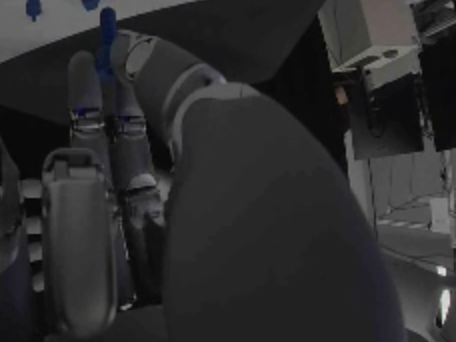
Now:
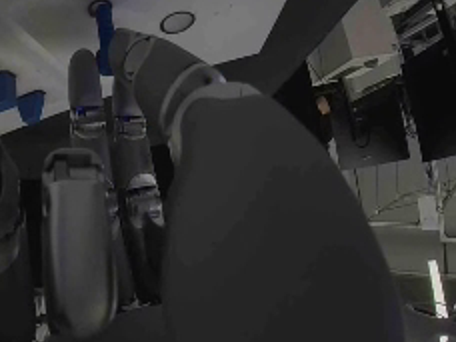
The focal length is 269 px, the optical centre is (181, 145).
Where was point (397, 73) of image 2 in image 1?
[416, 69]
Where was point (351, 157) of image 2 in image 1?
[366, 146]
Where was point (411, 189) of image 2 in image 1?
[424, 192]
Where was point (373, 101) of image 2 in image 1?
[390, 91]
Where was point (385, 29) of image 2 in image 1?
[404, 18]
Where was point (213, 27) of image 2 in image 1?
out of view
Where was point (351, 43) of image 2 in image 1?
[369, 25]
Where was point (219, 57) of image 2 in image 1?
out of view
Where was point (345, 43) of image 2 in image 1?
[364, 30]
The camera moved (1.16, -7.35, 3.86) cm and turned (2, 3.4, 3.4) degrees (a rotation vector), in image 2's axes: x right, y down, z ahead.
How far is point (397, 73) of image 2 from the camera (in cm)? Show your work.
Match in image 1: (416, 69)
Lens distortion: too large to triangulate
Depth ≈ 193.3 cm
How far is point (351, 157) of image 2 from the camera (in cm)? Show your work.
Match in image 1: (366, 146)
Lens distortion: too large to triangulate
Depth ≈ 161.5 cm
